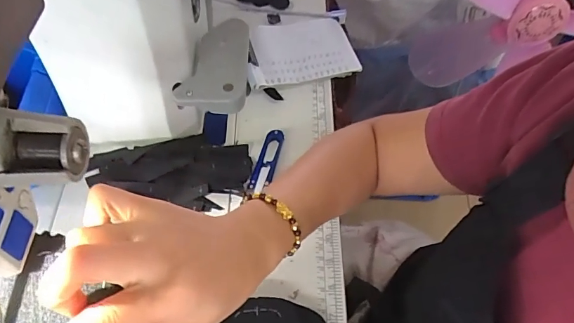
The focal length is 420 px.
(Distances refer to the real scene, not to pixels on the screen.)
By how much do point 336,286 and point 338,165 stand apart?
11.7 centimetres

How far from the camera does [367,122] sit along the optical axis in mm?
419

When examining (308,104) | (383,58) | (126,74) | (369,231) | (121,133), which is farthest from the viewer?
(383,58)

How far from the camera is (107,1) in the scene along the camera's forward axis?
32.6 centimetres

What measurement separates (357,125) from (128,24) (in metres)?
0.23

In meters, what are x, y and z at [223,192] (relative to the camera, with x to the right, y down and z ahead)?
(-0.068, 0.033, 0.440)

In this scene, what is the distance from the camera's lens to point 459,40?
0.56 metres

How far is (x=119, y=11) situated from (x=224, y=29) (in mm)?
126

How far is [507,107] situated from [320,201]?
151 mm

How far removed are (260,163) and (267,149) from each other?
2.1cm

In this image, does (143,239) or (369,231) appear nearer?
(143,239)

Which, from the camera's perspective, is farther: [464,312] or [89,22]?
[89,22]

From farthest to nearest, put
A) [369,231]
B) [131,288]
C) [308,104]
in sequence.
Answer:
[369,231]
[308,104]
[131,288]

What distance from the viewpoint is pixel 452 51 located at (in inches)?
22.13

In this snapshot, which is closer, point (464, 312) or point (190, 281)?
point (190, 281)

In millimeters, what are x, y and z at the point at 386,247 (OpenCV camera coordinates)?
(141, 123, 598)

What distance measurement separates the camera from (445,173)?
0.34 meters

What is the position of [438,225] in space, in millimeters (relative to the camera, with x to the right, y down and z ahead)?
(237, 101, 662)

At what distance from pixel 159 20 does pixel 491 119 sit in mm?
274

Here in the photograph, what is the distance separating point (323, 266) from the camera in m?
0.40

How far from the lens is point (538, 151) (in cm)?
24.2

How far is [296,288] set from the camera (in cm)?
39.4

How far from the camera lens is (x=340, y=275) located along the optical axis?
1.324ft
